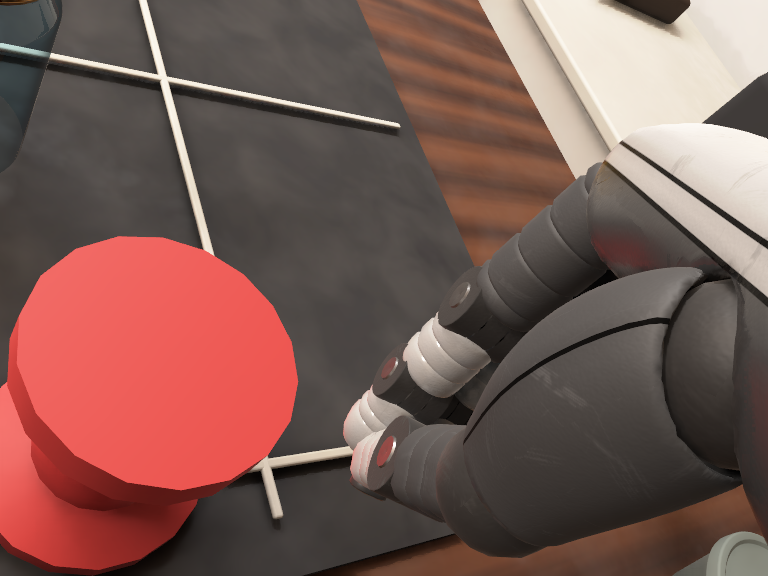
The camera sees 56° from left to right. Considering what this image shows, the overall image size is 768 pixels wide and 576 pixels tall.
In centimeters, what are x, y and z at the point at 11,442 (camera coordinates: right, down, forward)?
(-13.7, 5.7, 26.6)

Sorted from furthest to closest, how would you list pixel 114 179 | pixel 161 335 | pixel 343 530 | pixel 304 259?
pixel 304 259 → pixel 114 179 → pixel 343 530 → pixel 161 335

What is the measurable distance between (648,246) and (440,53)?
60.3 centimetres

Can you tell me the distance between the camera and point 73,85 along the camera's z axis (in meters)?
0.393

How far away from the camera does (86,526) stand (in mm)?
264

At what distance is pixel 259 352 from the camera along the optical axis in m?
0.248

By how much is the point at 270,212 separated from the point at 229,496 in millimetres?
174

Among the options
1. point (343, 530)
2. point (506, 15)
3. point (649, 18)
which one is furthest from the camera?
point (649, 18)

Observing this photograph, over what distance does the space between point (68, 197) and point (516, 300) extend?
279 millimetres

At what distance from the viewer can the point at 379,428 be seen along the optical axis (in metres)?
0.167

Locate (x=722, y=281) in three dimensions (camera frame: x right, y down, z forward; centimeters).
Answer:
(4.1, -0.1, 8.6)

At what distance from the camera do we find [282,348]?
254 millimetres

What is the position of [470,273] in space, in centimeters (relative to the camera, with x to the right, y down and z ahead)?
(1.9, -0.3, 15.9)

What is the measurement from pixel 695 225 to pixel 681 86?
1083 millimetres

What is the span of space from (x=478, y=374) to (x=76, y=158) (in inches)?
11.05

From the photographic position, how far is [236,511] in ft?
1.029

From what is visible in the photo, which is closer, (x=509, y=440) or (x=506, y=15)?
(x=509, y=440)

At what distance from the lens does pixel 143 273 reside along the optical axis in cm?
23.9

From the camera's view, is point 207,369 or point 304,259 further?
point 304,259

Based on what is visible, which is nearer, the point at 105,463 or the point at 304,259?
the point at 105,463

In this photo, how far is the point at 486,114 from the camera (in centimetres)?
65.3

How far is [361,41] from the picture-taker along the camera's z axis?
23.15 inches

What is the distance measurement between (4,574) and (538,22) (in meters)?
0.860
